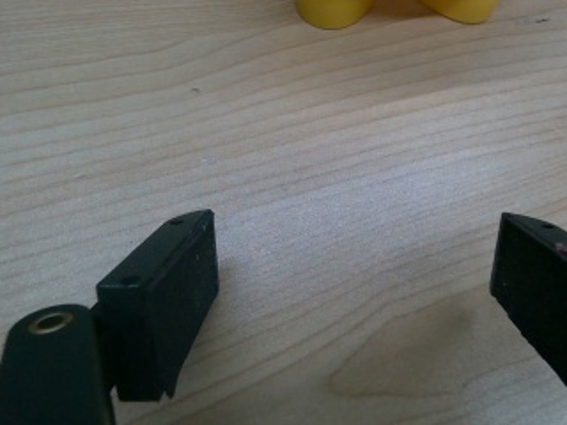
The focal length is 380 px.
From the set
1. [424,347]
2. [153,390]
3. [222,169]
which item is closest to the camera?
[153,390]

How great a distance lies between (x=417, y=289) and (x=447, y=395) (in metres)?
0.03

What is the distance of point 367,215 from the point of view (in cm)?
11.6

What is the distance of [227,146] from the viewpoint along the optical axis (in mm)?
126

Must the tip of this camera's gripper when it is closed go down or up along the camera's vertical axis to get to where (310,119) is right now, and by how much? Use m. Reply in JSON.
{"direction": "up", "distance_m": 0.039}

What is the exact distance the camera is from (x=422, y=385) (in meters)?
0.10

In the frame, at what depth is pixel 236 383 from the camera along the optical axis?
95mm

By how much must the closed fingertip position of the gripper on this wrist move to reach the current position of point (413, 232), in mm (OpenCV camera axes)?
(20, 0, 3)

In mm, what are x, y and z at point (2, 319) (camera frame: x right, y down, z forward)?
(-70, 27, 101)

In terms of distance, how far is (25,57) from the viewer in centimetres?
13.9

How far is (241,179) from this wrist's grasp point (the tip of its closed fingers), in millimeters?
38

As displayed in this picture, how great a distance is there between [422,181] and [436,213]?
0.01m

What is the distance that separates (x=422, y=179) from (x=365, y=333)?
0.176ft

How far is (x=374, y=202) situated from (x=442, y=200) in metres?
0.02

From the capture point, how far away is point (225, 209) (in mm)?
116

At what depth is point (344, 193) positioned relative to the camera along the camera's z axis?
0.12 metres

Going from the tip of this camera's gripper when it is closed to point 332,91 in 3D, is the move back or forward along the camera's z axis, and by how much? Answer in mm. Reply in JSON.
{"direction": "forward", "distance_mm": 27}

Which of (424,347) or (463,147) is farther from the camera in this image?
(463,147)

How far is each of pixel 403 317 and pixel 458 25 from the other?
0.423ft

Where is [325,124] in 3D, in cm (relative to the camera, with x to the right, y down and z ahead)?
(1.5, -3.0, 13.1)

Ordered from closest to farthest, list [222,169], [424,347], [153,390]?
[153,390] → [424,347] → [222,169]

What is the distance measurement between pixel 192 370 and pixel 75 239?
4.9 cm

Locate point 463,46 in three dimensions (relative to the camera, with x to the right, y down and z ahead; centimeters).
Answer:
(7.4, -6.8, 15.1)

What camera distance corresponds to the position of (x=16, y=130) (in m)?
0.13

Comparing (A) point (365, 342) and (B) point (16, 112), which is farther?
(B) point (16, 112)

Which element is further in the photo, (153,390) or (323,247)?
(323,247)

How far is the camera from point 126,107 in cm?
13.1
